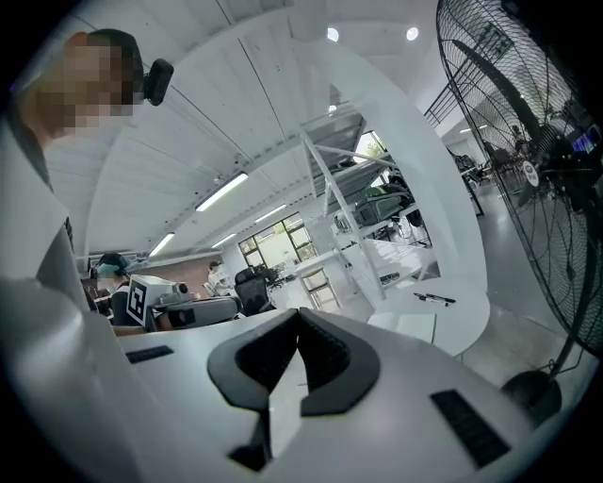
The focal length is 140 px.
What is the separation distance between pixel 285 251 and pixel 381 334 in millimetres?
4266

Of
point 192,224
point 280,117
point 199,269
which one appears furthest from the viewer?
point 199,269

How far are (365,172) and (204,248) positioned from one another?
503.6 centimetres

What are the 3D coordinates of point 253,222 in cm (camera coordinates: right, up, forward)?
(-147.2, 49.1, 426.2)

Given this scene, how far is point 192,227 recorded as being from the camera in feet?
11.06

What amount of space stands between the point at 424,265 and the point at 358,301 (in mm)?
1363

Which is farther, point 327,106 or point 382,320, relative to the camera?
point 327,106

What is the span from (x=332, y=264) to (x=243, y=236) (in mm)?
2873

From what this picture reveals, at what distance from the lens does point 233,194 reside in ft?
10.05

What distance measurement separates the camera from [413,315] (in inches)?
18.00

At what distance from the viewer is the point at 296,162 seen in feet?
9.94

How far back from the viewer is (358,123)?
1.02m

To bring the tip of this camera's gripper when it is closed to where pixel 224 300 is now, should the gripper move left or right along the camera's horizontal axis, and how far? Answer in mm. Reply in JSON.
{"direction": "left", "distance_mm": 94}

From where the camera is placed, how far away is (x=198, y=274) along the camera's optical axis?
4.22m

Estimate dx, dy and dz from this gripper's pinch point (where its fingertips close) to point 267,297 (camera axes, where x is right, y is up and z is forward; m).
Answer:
(-0.446, -0.730, 1.659)

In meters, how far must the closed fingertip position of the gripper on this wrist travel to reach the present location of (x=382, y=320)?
0.66

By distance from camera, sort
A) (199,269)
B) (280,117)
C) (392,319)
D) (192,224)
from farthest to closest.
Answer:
1. (199,269)
2. (192,224)
3. (280,117)
4. (392,319)

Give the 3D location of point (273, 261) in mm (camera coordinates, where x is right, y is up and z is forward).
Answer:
(-855, -727, 4287)

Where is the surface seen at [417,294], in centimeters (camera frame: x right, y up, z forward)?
(56.1, -27.4, 54.9)

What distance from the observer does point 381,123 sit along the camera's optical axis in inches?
26.51

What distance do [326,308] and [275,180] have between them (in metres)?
3.05

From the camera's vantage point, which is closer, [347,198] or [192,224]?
[347,198]

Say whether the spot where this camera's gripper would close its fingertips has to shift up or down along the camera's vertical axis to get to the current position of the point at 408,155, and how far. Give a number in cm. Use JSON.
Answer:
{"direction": "up", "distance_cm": 51.9}

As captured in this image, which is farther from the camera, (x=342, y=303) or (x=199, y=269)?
(x=199, y=269)

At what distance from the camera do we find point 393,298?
644mm

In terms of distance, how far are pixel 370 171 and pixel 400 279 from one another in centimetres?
94.1

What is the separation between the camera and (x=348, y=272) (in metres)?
2.55
